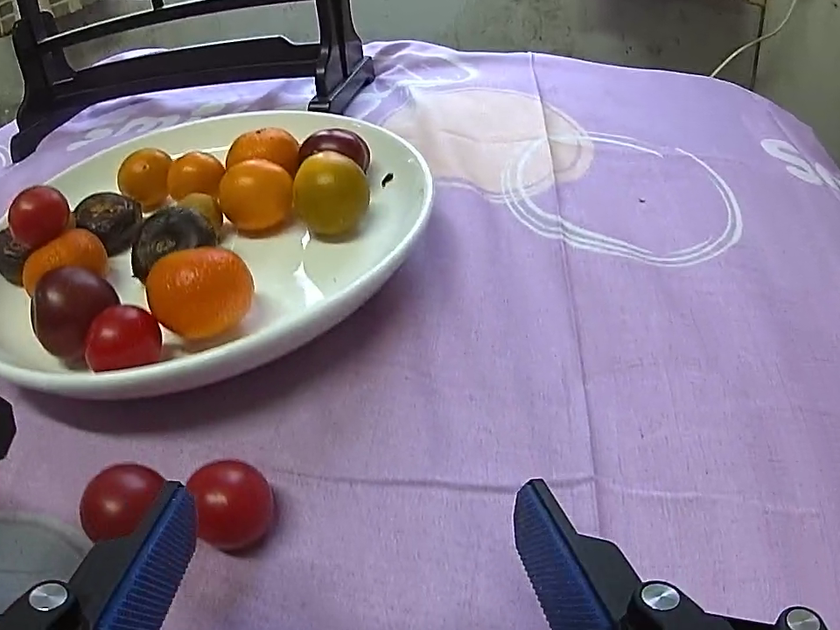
If you guide a person sharing the camera's view toward the orange near (201,292) by clock directions, with 12 straight ahead, is it closer to 3 o'clock or 9 o'clock? 9 o'clock
A scan reads the image's pixels row by row starting from the bottom. Which does it reach first, the yellow-brown round fruit near (332,189) or the orange near (201,292)? the orange
If objects are stored in an array ordered by image column, with index 0 at the left, which gets the last index: the orange near (201,292) or the yellow-brown round fruit near (332,189)? the yellow-brown round fruit
If detections are sorted by top-left-origin y in ascending order, which comes first, the red tomato near (234,505) or the orange near (201,292)? the orange
